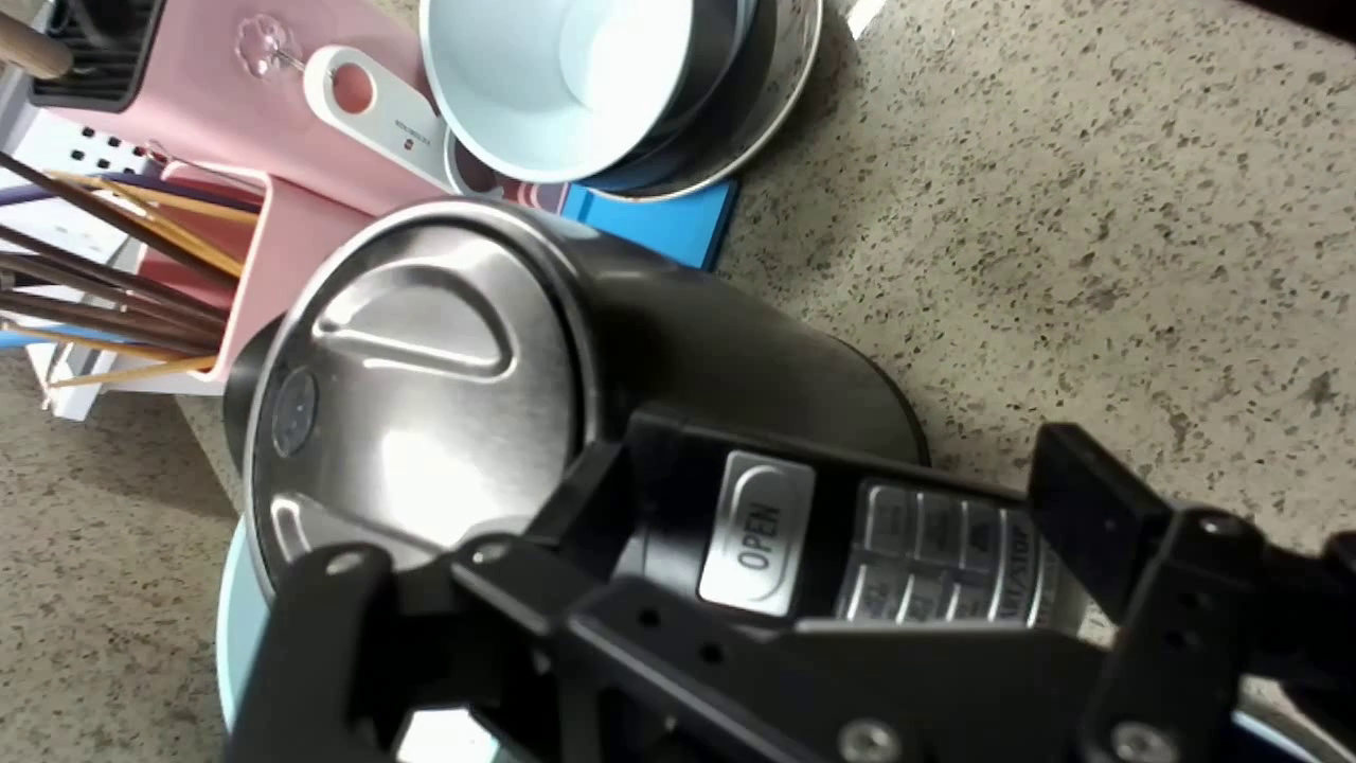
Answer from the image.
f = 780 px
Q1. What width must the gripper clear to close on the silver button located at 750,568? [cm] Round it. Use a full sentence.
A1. The width of the silver button located at 750,568 is 2 centimetres.

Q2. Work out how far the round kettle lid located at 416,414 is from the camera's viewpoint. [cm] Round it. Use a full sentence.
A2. The distance from the camera to the round kettle lid located at 416,414 is 18 centimetres.

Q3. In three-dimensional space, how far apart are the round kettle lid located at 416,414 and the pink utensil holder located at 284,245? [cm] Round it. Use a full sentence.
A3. The 3D distance between the round kettle lid located at 416,414 and the pink utensil holder located at 284,245 comes to 22 centimetres.

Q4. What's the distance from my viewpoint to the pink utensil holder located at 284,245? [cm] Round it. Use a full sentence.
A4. From the lens, the pink utensil holder located at 284,245 is about 35 centimetres away.

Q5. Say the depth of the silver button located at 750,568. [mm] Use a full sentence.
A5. The silver button located at 750,568 lies at roughly 155 millimetres from the camera.

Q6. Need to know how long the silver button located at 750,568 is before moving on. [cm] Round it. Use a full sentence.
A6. At full length, the silver button located at 750,568 measures close to 3 centimetres.

